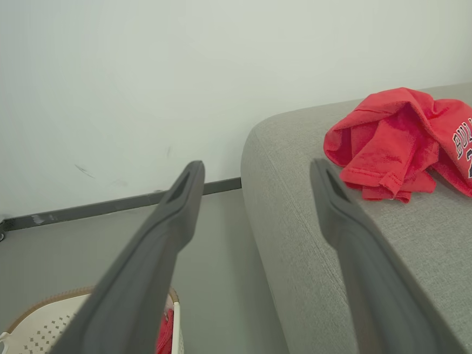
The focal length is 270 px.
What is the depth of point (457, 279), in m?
0.243
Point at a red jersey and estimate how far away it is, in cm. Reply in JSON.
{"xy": [416, 143], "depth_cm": 28.4}
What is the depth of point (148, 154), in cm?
84.3
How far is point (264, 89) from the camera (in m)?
0.789
